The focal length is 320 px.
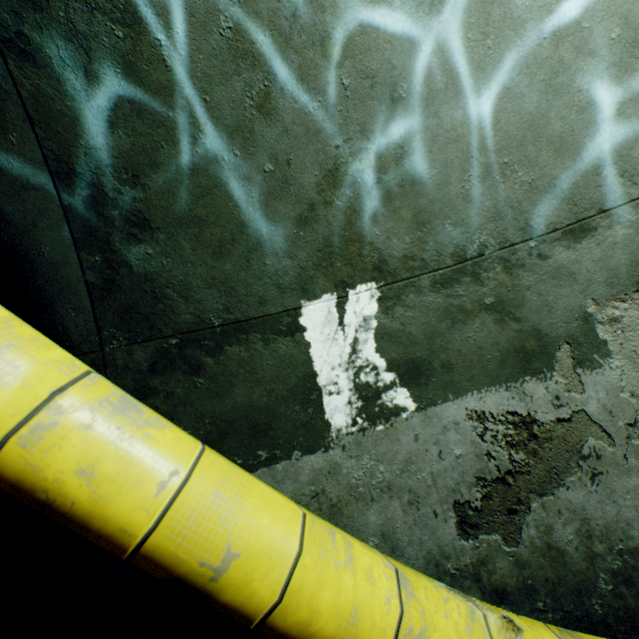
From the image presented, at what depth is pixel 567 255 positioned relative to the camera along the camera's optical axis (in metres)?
2.19

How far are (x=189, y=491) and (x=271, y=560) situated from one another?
0.37 meters

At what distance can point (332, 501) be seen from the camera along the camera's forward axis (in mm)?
2062

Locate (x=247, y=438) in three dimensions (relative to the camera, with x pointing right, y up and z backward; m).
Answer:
(-0.47, -0.78, -2.09)

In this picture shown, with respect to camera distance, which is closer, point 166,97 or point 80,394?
point 80,394

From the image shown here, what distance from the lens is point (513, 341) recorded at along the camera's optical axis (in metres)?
2.22

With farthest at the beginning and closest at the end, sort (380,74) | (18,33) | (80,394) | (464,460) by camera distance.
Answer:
1. (464,460)
2. (380,74)
3. (18,33)
4. (80,394)

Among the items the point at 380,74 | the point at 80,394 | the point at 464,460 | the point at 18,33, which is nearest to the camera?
the point at 80,394

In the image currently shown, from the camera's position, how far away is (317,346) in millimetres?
2266

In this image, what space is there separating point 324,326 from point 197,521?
146 centimetres

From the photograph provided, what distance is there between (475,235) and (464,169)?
45cm

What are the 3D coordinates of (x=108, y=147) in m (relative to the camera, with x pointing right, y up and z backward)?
(-1.19, 0.97, -1.81)

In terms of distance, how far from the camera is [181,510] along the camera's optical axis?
1.02 meters

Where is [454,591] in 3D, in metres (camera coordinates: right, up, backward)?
(0.63, -1.27, -1.49)

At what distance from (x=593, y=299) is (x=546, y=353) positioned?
1.55ft

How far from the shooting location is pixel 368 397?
2.23 metres

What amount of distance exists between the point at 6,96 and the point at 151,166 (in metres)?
0.66

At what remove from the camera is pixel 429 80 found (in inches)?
77.8

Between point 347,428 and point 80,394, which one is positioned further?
point 347,428

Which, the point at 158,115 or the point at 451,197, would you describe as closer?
the point at 158,115

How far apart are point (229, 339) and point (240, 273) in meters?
0.47

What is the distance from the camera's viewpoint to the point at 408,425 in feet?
7.22

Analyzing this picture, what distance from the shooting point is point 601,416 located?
205 cm
